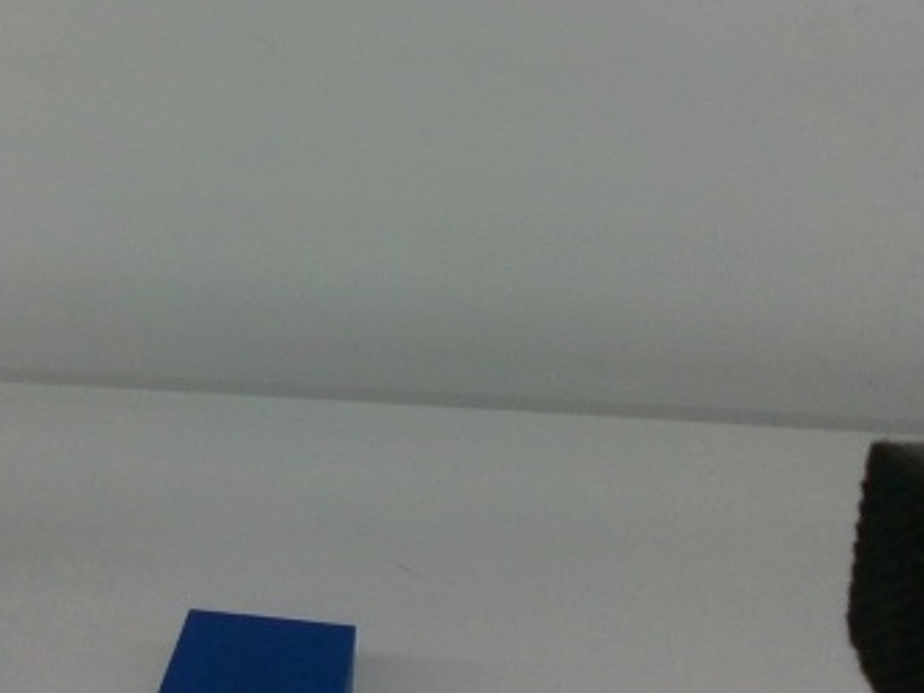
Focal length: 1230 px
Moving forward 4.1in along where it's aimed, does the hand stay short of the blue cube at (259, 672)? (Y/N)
Y.
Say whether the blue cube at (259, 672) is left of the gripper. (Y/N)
Y.
